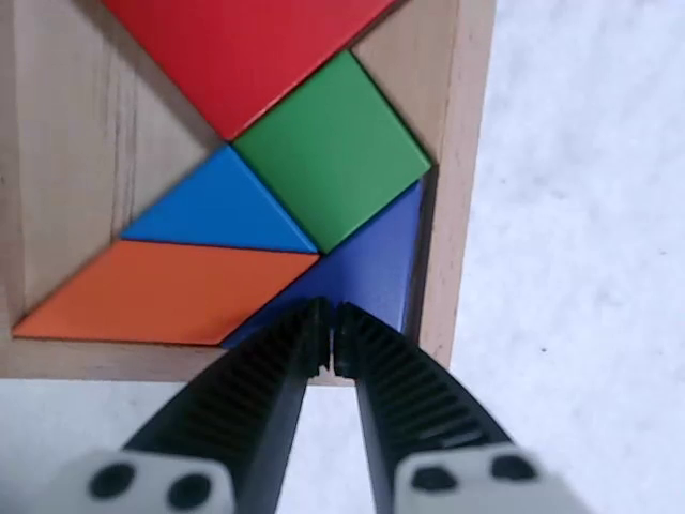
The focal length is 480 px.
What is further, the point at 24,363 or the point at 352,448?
the point at 352,448

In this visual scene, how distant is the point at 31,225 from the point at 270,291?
2.34 inches

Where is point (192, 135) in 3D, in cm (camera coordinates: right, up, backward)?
(-4.0, 3.0, -12.0)

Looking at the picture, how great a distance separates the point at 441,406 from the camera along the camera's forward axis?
0.093 m

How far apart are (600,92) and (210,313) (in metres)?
0.121

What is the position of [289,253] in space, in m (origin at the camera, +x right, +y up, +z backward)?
(-0.016, 0.001, -0.119)

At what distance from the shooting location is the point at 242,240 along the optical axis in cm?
11.7

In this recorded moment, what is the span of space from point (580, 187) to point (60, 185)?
137 millimetres

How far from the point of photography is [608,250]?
0.463 ft

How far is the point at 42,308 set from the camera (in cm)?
11.5

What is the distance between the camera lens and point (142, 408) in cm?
13.0

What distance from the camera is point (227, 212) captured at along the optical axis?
4.53 inches

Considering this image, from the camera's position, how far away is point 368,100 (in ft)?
0.374

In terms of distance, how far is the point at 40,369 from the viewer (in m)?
0.118

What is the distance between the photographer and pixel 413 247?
124 mm

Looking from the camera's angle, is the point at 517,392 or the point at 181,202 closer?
the point at 181,202

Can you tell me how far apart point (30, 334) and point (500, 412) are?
0.127 m

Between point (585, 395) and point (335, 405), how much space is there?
76mm

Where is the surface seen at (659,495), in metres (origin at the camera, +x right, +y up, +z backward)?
(0.099, -0.077, -0.155)

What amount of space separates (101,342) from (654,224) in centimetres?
15.5

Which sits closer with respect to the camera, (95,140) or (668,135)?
(95,140)
